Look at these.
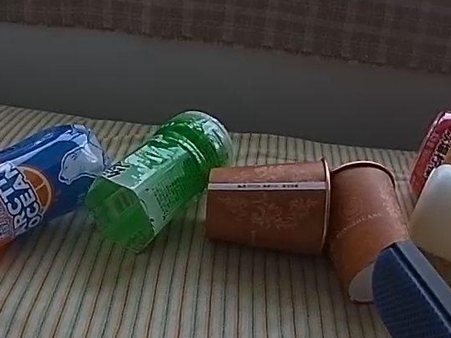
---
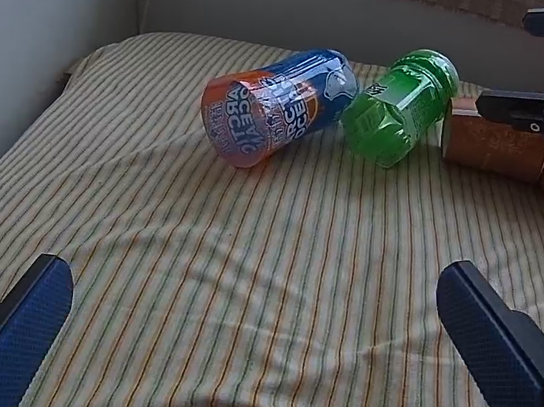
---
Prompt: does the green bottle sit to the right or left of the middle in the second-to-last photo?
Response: left

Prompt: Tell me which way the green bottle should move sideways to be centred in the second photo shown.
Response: left

